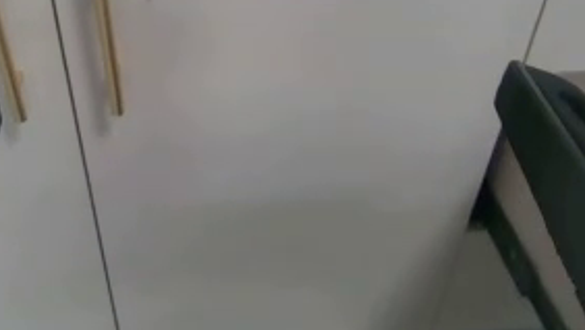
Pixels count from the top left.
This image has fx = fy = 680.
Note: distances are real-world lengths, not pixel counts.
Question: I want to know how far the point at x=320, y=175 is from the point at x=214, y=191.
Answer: 104 mm.

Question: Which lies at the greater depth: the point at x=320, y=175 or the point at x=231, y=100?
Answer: The point at x=320, y=175.

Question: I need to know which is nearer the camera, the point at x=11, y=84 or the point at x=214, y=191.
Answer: The point at x=11, y=84.

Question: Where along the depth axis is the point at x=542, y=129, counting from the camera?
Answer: 115 mm.

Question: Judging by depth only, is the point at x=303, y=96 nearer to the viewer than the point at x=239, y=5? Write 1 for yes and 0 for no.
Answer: 0

